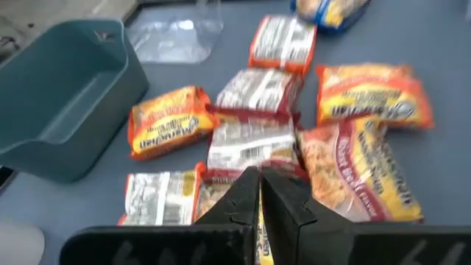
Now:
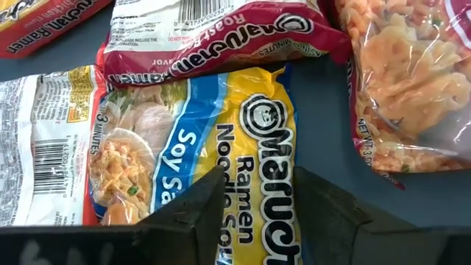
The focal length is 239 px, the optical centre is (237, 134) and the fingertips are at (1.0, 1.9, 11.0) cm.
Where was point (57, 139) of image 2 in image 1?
[176, 204]
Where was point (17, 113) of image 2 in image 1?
[158, 190]
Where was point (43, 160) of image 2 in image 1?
[168, 214]
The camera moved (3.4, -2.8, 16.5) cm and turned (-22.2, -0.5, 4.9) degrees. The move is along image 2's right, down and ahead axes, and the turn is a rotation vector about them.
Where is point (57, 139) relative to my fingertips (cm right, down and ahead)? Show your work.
In image 1: (176, 204)
Lens distortion: small
Corrected for the turn = (176, 204) rotated by (22.2, 0.5, -4.9) degrees = (183, 114)
Shift in x = 183 - 57 = 126 px
Pixels from centre = 183 - 237 = -54 px
Depth = (focal length × move right - pixels from centre × move ahead) / shift = (239 × 3.4 - (-54) × 16.5) / 126 = (812.6 - (-891)) / 126 = 1703.6 / 126 = 13.5 cm
Right of the camera = (x - centre x) × depth / focal length = (57 - 237) × 13.5 / 239 = -10.2 cm
Down from the camera = (y - centre y) × depth / focal length = (139 - 134) × 13.5 / 239 = 0.3 cm
Offset = (right, down, depth) - fingertips = (-10.2, 0.3, 13.5) - (1.0, 1.9, 11.0) = (-11.2, -1.6, 2.5) cm
Between the fingers? no
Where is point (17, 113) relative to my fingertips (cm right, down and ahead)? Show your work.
In image 1: (158, 190)
Lens distortion: small
Corrected for the turn = (158, 190) rotated by (22.2, 0.5, -4.9) degrees = (163, 103)
Shift in x = 163 - 17 = 146 px
Pixels from centre = 163 - 237 = -74 px
Depth = (focal length × move right - pixels from centre × move ahead) / shift = (239 × 3.4 - (-74) × 16.5) / 146 = (812.6 - (-1221)) / 146 = 2033.6 / 146 = 13.9 cm
Right of the camera ≈ -13.0 cm
Down from the camera ≈ -1.2 cm
Offset = (right, down, depth) - fingertips = (-13.0, -1.2, 13.9) - (1.0, 1.9, 11.0) = (-14.0, -3.1, 2.9) cm
Between the fingers? no
